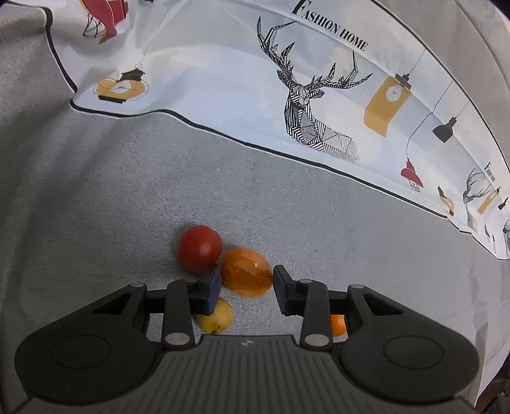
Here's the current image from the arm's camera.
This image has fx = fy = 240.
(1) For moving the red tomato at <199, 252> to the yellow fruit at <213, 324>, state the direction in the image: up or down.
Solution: Down
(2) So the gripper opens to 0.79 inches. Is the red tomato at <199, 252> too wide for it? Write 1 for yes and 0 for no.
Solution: 1
